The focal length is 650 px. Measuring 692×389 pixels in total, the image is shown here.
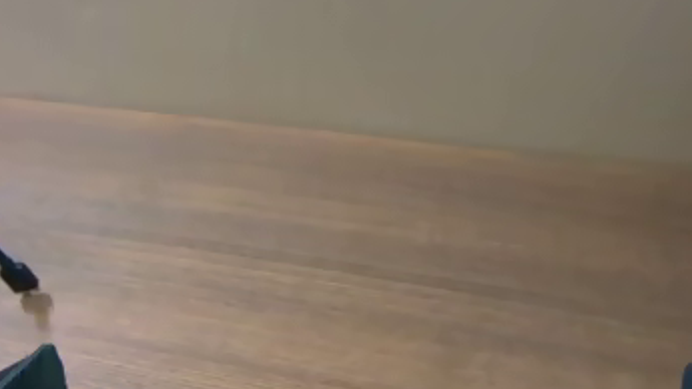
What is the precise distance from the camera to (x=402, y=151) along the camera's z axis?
0.617m

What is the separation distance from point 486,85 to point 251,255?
0.931 ft

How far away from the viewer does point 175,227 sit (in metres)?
0.495

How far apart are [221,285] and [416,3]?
1.033 ft

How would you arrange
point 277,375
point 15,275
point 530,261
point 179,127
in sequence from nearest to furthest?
1. point 277,375
2. point 15,275
3. point 530,261
4. point 179,127

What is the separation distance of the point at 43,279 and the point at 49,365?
37.7 centimetres

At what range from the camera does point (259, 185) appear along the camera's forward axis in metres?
0.554

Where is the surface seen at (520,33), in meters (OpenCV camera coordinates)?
(0.158, -0.146, 0.573)

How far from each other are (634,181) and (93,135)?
51.2 centimetres

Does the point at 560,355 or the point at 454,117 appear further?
the point at 454,117

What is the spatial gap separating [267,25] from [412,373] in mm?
394

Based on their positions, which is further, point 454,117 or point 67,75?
point 67,75

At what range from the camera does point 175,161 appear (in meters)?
0.597

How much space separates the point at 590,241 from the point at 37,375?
44.6 centimetres

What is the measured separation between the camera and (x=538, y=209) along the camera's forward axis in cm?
52.0

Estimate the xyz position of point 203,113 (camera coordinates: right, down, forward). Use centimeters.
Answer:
(-15.0, -8.7, 69.6)

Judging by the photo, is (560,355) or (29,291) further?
(29,291)

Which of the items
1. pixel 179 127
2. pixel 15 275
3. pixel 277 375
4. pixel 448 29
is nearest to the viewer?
pixel 277 375

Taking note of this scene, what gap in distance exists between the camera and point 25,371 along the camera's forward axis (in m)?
0.089

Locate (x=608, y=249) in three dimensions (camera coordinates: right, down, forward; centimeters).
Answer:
(19.3, 4.0, 46.9)

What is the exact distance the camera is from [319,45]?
2.061 ft

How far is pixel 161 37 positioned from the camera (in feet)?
2.187

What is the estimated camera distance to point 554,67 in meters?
0.580
